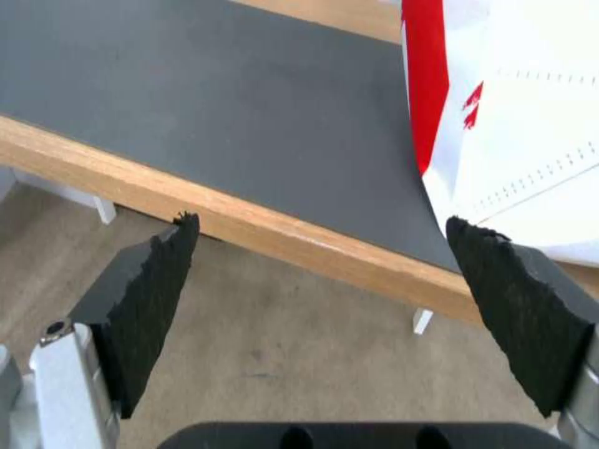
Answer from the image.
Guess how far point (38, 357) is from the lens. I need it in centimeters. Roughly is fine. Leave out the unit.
6
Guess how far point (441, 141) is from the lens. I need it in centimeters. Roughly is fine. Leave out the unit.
24
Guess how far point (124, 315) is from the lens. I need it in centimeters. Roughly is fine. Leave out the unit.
8
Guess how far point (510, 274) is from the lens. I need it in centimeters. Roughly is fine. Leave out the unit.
10
